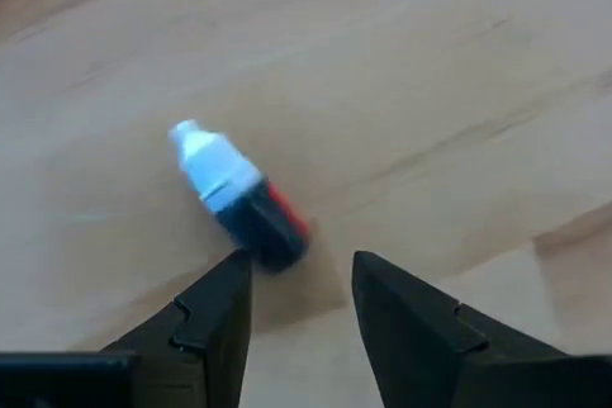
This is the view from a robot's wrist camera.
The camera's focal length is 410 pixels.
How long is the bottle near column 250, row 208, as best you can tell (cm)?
5.4
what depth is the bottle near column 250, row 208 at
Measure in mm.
115
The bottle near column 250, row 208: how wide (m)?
0.018
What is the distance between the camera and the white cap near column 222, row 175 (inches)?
4.5
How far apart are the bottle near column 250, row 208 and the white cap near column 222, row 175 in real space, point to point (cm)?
1.2
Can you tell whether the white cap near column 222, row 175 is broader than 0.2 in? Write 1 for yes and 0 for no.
1
